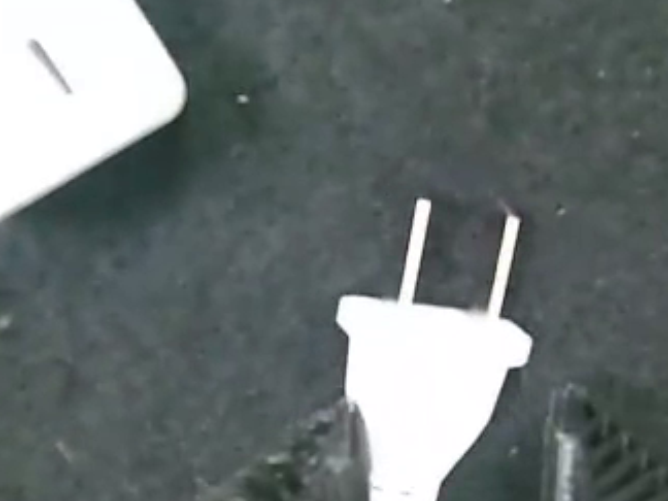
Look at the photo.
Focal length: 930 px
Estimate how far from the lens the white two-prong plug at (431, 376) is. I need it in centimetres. Around 11.6 cm.
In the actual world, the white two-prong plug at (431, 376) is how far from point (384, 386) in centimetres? Roughly 0.6 cm in a straight line.
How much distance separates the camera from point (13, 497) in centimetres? Roughly 12.6 cm from the viewpoint.
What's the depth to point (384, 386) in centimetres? It's roughly 11.6 cm from the lens.
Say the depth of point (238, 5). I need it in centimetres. I'd estimate 11.6 cm.
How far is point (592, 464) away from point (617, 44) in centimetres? My estimate is 5.4 cm.
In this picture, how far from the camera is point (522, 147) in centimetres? Somewhere near 12.0 cm.
